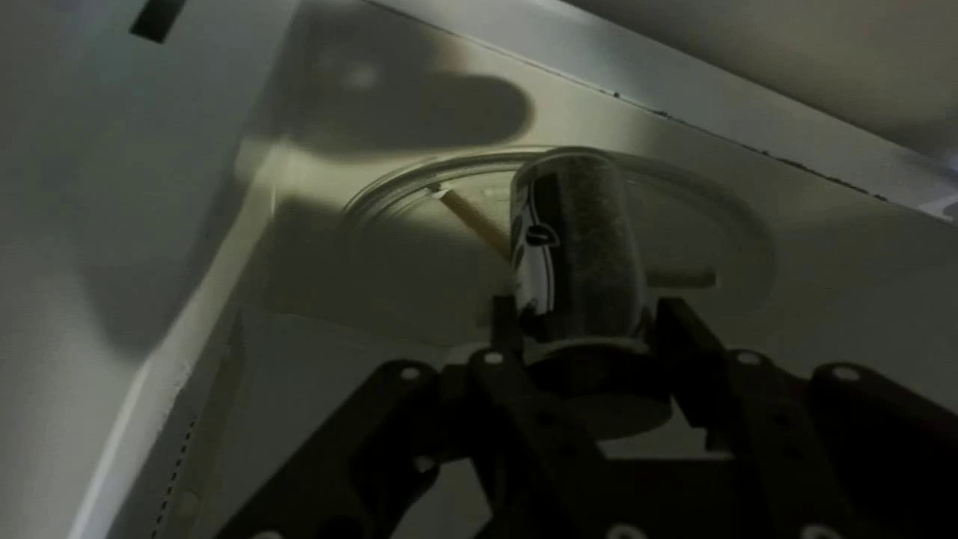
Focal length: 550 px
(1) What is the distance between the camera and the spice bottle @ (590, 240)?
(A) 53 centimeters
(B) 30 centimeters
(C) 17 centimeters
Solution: (C) 17 centimeters
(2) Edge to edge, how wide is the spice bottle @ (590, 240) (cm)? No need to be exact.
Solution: 4 centimeters.
